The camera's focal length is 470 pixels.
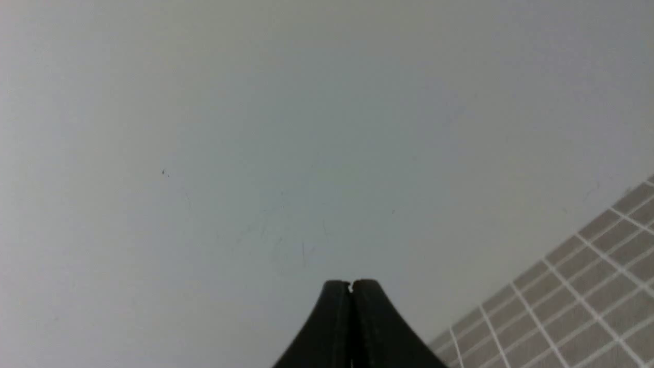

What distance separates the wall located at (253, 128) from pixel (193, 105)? around 6.8 centimetres
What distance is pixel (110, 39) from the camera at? around 48.7 centimetres
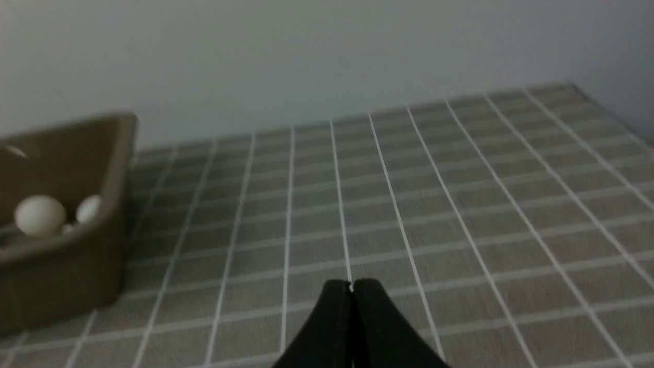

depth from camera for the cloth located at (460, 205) around 44.4 centimetres
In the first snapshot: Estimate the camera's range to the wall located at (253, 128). around 51.5 centimetres
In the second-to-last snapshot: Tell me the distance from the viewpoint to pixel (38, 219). around 54.6 centimetres
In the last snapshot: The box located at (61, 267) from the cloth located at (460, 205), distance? around 33.5 centimetres
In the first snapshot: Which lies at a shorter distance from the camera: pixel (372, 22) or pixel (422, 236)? pixel (372, 22)
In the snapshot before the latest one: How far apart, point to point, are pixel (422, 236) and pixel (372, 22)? around 25.1 centimetres
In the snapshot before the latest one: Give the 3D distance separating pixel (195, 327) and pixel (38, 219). around 22.2 centimetres
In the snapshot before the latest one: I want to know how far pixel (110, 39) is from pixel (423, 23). around 32.0 centimetres
